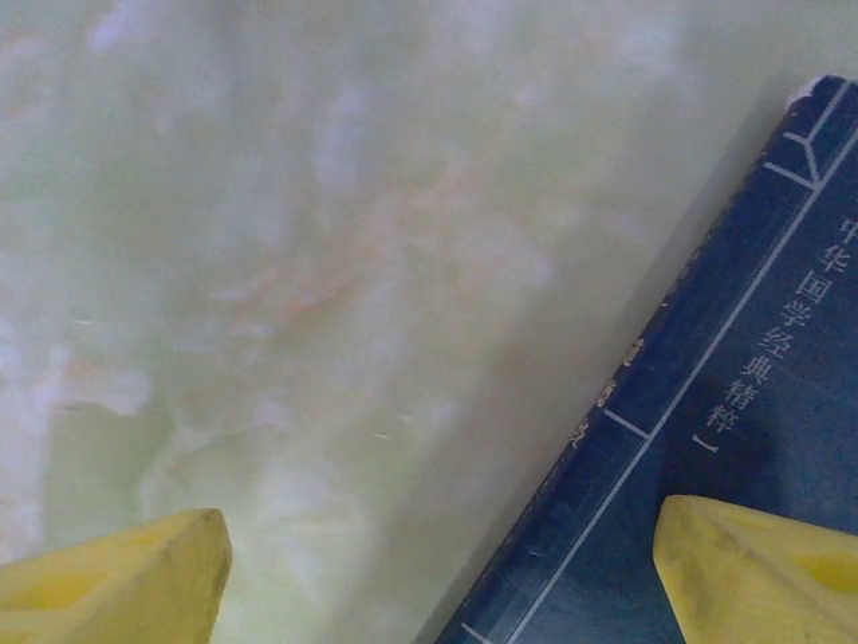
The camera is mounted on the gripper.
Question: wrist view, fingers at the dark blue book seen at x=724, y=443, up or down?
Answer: up

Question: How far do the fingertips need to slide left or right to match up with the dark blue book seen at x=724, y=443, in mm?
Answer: right: 49 millimetres

